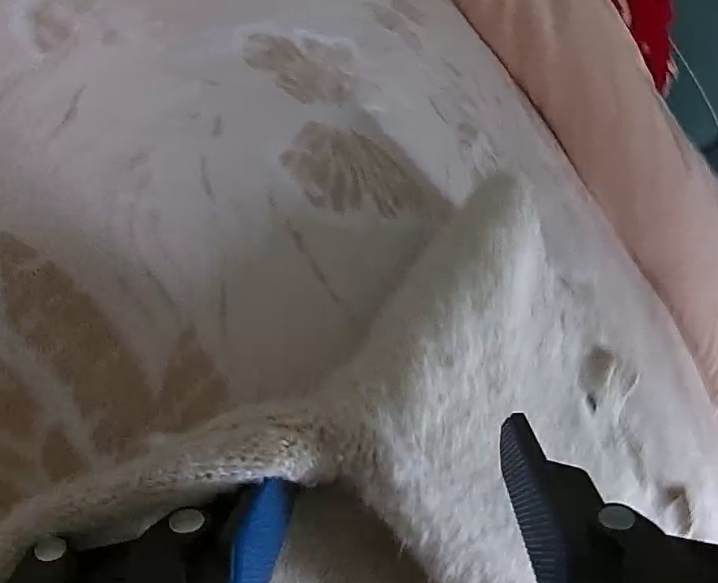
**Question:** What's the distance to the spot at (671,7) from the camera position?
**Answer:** 0.806 m, roughly.

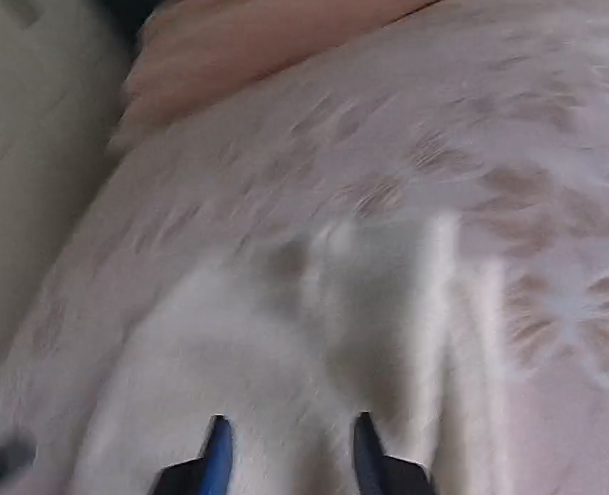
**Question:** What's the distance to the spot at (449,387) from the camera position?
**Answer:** 0.182 m, roughly.

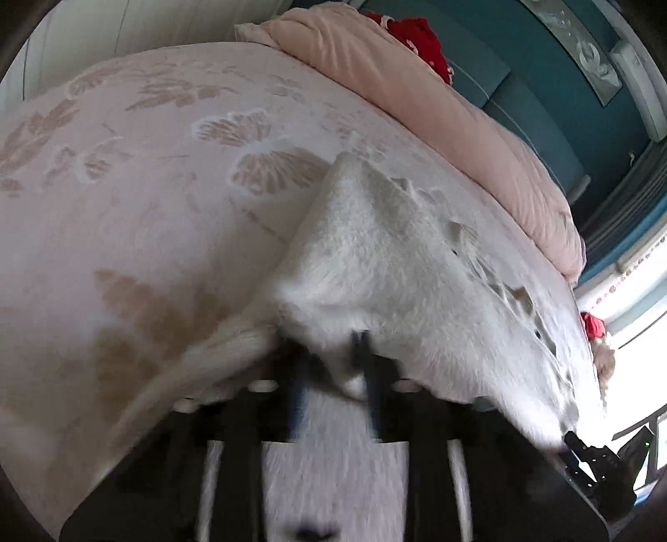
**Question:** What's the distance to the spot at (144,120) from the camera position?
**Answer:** 0.143 m, roughly.

